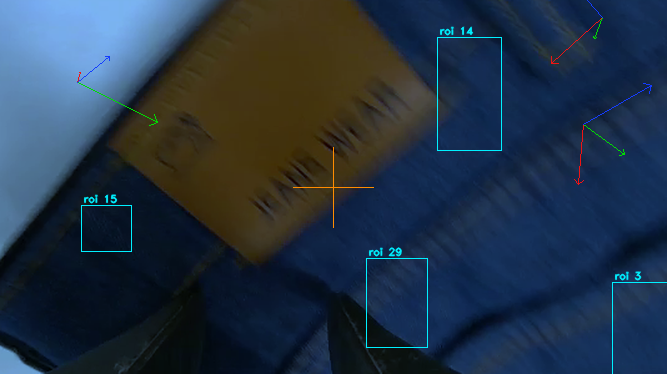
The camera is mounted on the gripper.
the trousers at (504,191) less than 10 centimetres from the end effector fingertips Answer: Yes.
